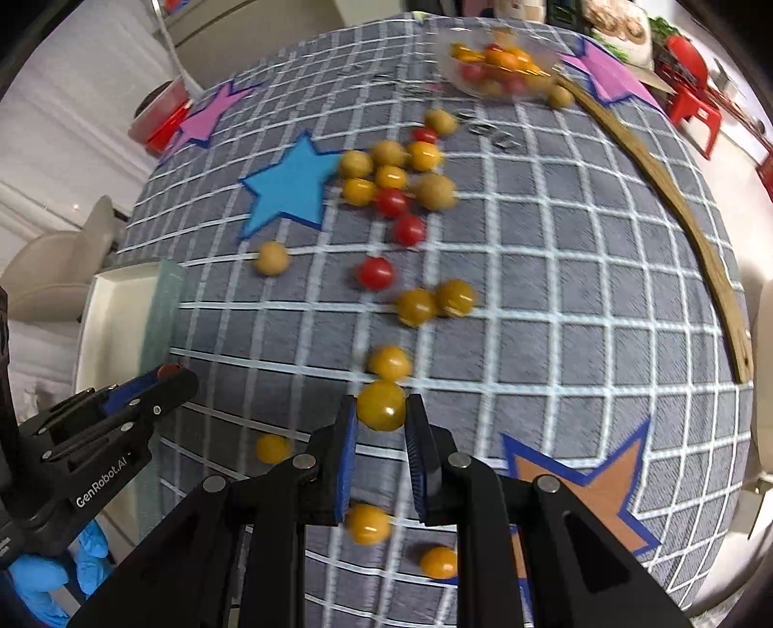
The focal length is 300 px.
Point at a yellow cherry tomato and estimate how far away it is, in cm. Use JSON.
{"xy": [382, 400], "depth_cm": 12.2}
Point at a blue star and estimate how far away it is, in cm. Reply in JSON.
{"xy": [288, 188], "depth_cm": 23.4}
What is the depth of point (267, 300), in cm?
21.0
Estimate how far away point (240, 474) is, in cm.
18.4
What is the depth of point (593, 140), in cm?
17.2
